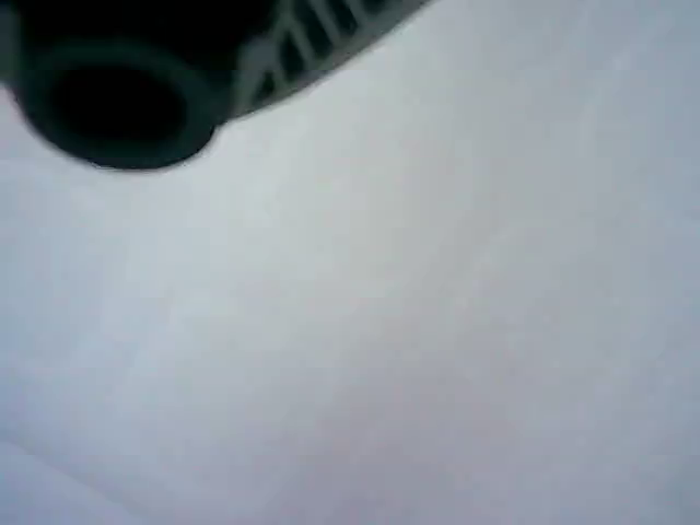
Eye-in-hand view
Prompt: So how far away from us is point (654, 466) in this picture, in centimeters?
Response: About 31.2 centimeters.

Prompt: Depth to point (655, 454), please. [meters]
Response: About 0.313 meters.

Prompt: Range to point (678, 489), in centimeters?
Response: About 31.0 centimeters.

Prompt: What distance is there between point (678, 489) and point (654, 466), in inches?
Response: About 0.8 inches.

